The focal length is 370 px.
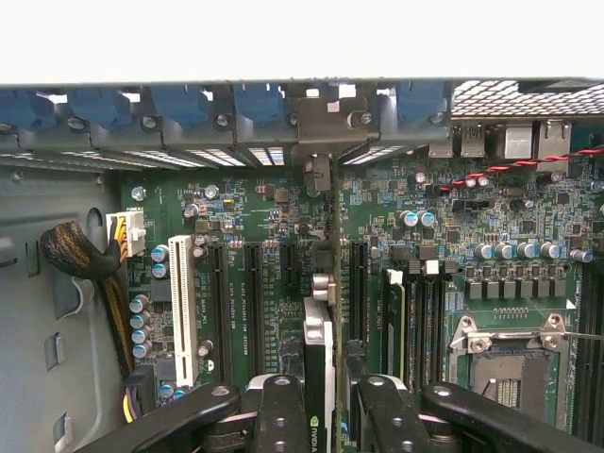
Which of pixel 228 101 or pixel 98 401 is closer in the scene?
pixel 228 101

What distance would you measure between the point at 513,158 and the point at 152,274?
208mm

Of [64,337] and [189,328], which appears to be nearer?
[64,337]

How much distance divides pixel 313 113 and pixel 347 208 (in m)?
0.118

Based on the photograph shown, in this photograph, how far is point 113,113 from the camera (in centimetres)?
9.4

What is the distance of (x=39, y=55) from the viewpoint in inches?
2.49

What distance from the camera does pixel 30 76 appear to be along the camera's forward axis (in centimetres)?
6.4

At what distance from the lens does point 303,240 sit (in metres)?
0.219

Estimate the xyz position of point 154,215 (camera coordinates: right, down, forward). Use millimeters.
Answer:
(-85, -9, 214)

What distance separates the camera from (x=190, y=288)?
8.33 inches

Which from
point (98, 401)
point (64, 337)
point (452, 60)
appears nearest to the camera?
point (452, 60)

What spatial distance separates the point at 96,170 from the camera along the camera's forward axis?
0.623ft

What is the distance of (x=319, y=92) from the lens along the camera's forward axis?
102 millimetres

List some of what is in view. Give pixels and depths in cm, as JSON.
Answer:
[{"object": "motherboard", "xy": [274, 237], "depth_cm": 21.8}, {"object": "gpu", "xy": [318, 362], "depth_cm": 15.0}]

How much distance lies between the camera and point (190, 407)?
89 millimetres

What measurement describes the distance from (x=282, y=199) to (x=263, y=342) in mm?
86

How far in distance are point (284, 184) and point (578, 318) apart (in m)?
0.200

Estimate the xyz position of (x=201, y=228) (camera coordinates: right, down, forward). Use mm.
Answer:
(-57, -1, 214)
